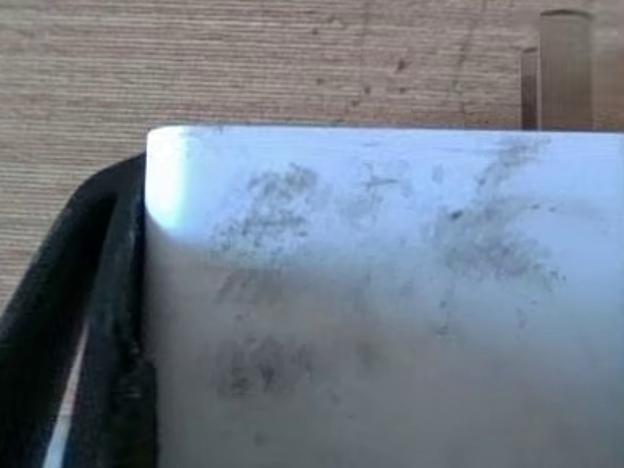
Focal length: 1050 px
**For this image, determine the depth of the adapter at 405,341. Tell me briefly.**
The distance from the camera to the adapter at 405,341 is 10.9 cm.

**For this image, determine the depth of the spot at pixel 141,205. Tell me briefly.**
The distance from the camera to the spot at pixel 141,205 is 11.5 cm.

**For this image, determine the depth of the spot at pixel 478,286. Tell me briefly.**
The distance from the camera to the spot at pixel 478,286 is 10.9 cm.

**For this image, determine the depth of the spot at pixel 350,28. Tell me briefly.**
The distance from the camera to the spot at pixel 350,28 is 15.2 cm.

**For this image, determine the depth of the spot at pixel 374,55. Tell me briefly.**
The distance from the camera to the spot at pixel 374,55 is 15.1 cm.

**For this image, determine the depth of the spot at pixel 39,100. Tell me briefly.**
The distance from the camera to the spot at pixel 39,100 is 15.4 cm.

